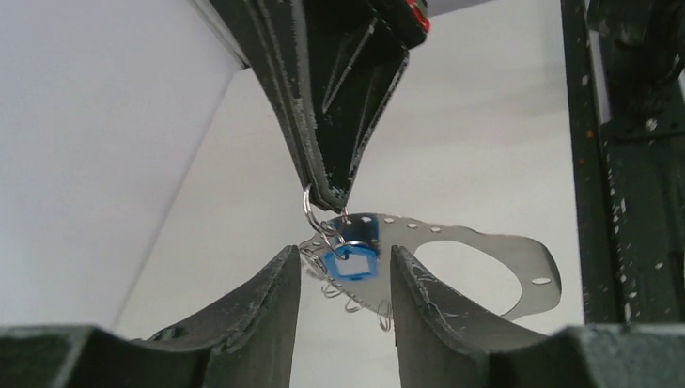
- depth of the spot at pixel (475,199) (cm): 50.9
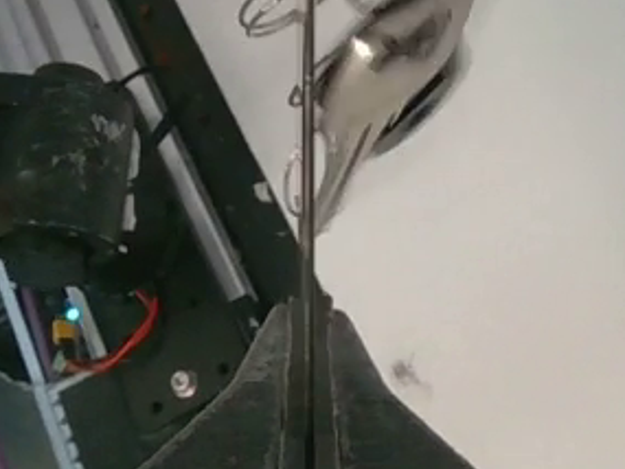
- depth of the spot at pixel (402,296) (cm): 47.3
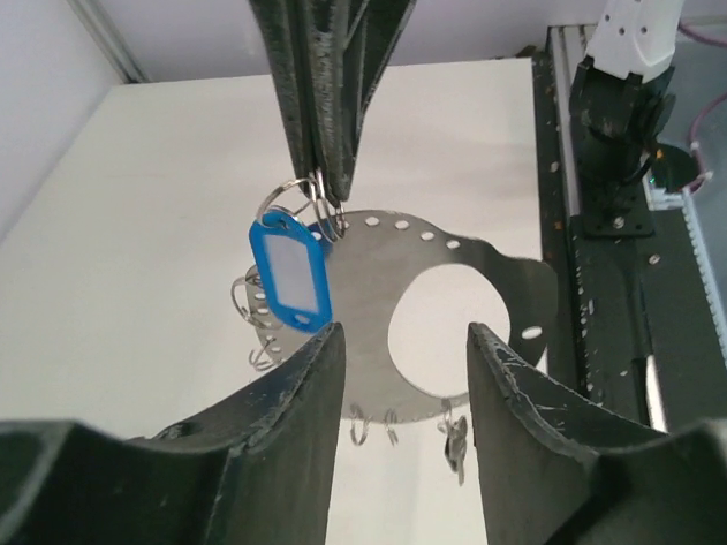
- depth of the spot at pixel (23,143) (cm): 74.7
